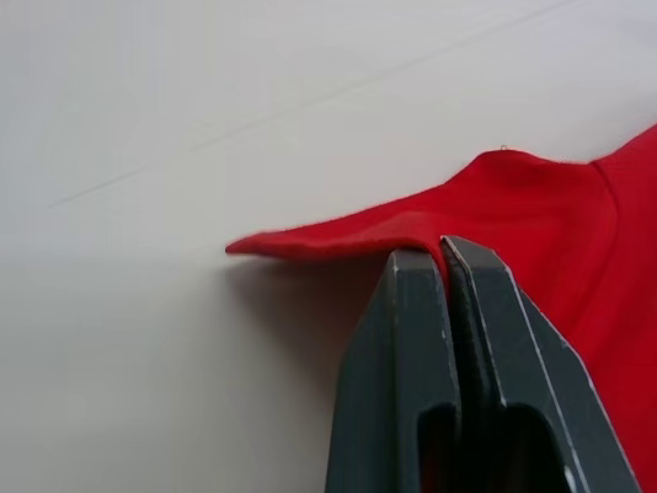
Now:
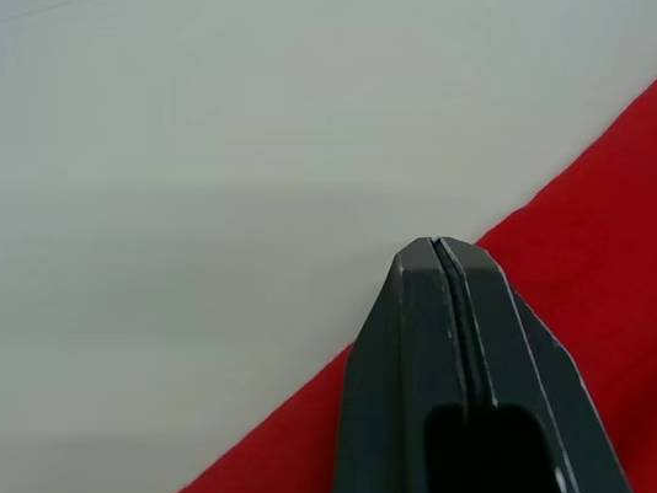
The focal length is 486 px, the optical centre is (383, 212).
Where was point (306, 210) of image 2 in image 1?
hidden
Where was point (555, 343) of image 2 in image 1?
on the gripper
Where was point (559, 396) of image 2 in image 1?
on the gripper
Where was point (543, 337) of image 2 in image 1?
on the gripper
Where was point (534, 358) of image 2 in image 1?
on the gripper
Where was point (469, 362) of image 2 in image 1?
on the gripper
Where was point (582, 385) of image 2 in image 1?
on the gripper
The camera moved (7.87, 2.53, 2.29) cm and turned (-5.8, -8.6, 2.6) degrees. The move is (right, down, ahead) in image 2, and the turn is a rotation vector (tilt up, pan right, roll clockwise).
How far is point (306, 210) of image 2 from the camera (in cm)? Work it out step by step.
Match in image 1: hidden, so can't triangulate
Estimated depth ≈ 11.6 cm
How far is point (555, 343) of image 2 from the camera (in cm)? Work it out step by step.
Match in image 1: it moves with the camera, so can't triangulate
Estimated depth ≈ 6.5 cm
